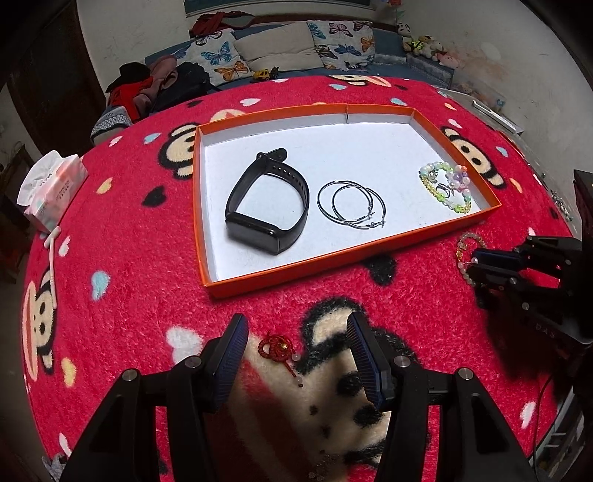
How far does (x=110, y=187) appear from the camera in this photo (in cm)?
22.1

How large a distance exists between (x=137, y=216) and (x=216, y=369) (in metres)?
0.20

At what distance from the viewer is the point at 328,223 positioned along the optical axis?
187 mm

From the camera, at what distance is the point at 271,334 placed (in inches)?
5.79

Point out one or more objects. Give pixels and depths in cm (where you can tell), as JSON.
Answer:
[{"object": "red monkey-print blanket", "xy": [130, 260], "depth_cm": 17.2}, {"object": "tissue pack", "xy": [52, 189]}, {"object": "orange tray", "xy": [334, 256], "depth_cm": 14.2}, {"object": "ring", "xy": [446, 188]}, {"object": "red knot charm", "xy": [280, 349], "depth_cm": 13.8}, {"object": "black wristband", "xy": [267, 204], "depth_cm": 19.4}]

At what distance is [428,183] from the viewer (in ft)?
0.70

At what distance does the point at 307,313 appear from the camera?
15.4cm

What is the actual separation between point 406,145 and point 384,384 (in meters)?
0.28

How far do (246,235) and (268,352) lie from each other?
0.08 m

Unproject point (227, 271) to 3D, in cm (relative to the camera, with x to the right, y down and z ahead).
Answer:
(-5.2, 1.0, 16.6)

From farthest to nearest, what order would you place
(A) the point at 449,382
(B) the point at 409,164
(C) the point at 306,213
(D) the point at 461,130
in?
(D) the point at 461,130
(B) the point at 409,164
(C) the point at 306,213
(A) the point at 449,382

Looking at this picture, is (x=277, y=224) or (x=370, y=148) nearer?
(x=277, y=224)

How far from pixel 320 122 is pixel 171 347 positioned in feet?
0.95

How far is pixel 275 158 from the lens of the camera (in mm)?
202

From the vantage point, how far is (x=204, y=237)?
16.1 centimetres

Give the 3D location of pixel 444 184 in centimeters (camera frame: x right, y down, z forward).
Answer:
(17.5, -8.7, 21.9)

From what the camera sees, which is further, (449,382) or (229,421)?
(229,421)

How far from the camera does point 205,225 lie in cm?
17.3
